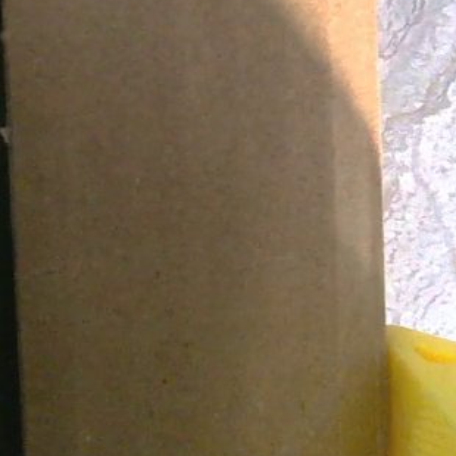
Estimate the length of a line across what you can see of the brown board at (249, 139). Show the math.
Physical size ≈ 4.3 cm
Endpoints: (12, 147), (377, 135)
Size in the image = sqrt((377 - 12)^2 + (147 - 135)^2) = 365 px
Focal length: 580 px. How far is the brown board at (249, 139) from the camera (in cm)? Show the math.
Distance = focal length * physical size / size in the image = 580 * 4.3 / 365 = 6.8 cm
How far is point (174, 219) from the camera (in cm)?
6.6
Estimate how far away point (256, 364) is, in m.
0.066
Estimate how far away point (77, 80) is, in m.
0.065
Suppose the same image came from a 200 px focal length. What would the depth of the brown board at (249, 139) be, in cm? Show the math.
Distance = focal length * physical size / size in the image = 200 * 4.3 / 365 = 2.4 cm
